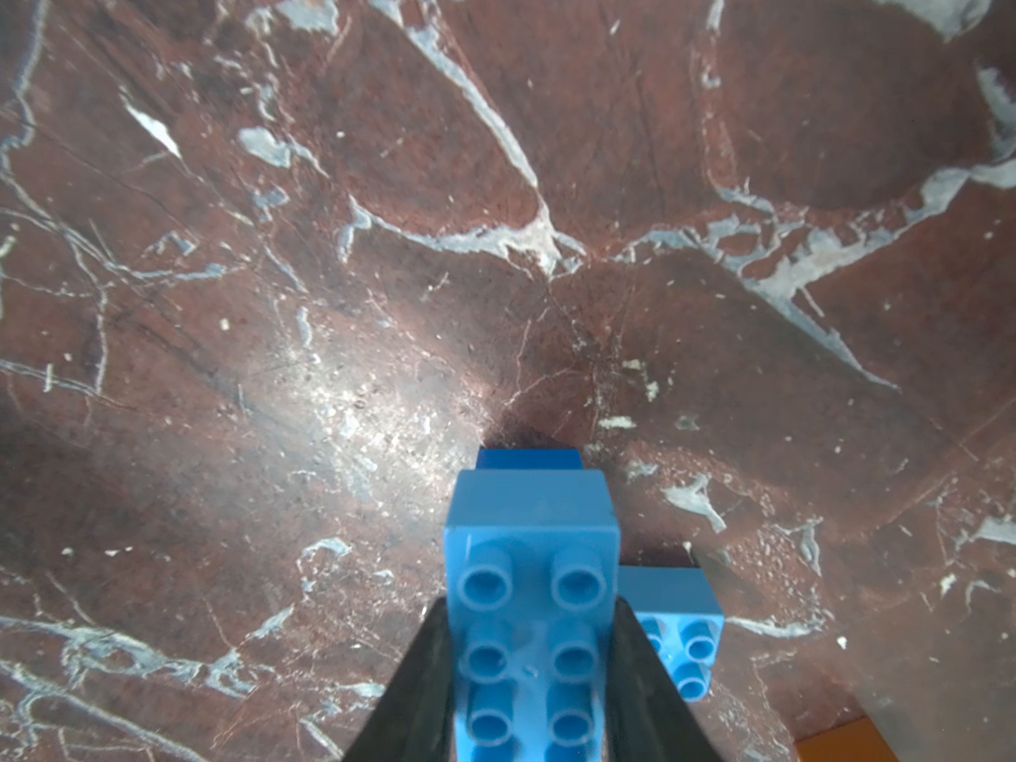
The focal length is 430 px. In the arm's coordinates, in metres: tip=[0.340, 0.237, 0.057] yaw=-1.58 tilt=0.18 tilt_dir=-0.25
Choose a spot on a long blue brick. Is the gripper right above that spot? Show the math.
Long blue brick: at (531, 581)
Where the gripper would land: (530, 618)
Error right in the picture ≈ -0.001 m
Error up in the picture ≈ 0.019 m
Picture right, in the arm's axes = (cos(yaw), sin(yaw)) = (cos(-1.58), sin(-1.58)) = (-0.009, -1.000)
Picture up, in the arm's axes = (-sin(yaw), cos(yaw)) = (1.000, -0.009)
Move = error right × picture right + error up × picture up = -0.001 × (-0.009, -1.000) + 0.019 × (1.000, -0.009) = (0.019, 0.001) m
Target = tip + move = (0.340, 0.237) + (0.019, 0.001) = (0.359, 0.238) m
Distance to move = √(0.019² + 0.001²) = 0.019 m
Lined up (within 0.02 m)? 0.019 < 0.02, so yes
